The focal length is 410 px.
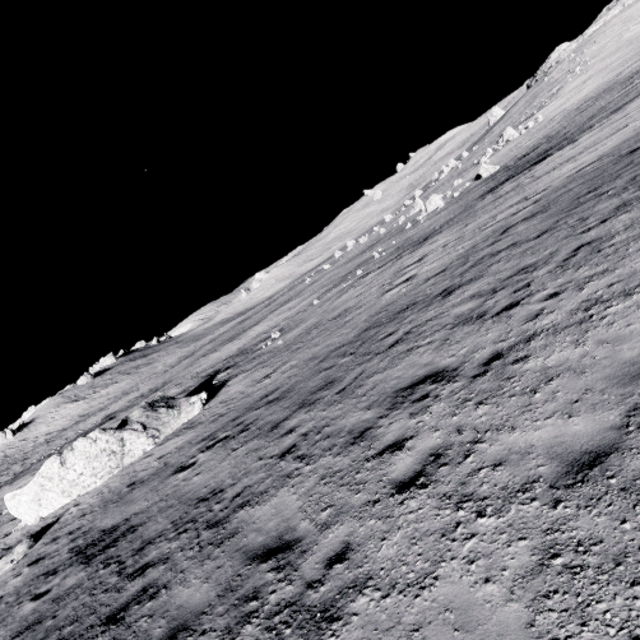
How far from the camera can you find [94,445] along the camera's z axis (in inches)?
716

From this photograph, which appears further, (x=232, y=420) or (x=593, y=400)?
(x=232, y=420)

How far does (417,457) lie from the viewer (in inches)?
235

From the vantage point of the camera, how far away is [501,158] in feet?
142

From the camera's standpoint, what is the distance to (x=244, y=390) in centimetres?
1896

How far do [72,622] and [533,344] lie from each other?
32.7 feet

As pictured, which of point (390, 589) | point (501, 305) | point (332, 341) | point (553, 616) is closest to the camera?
point (553, 616)

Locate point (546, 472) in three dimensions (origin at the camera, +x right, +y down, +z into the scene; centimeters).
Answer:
(242, 163, 433)

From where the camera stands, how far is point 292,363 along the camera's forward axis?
17.5 metres

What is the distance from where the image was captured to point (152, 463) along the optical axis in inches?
644

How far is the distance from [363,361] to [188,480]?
241 inches

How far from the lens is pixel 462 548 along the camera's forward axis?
4.11 meters

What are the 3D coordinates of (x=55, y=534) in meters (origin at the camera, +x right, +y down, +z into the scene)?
(-9.60, 7.81, 14.69)

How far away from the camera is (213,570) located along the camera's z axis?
6539mm

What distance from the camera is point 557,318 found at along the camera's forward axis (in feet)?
23.0

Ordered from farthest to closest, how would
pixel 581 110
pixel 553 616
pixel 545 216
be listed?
pixel 581 110, pixel 545 216, pixel 553 616

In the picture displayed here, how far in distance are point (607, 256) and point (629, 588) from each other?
6.69 metres

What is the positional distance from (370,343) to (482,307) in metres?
3.96

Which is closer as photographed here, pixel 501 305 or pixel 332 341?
pixel 501 305

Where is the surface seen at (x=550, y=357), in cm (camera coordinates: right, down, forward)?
(346, 57, 613)

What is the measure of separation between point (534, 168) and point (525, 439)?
24307mm

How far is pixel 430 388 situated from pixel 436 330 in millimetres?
2711

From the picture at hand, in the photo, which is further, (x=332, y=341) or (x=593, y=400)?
(x=332, y=341)
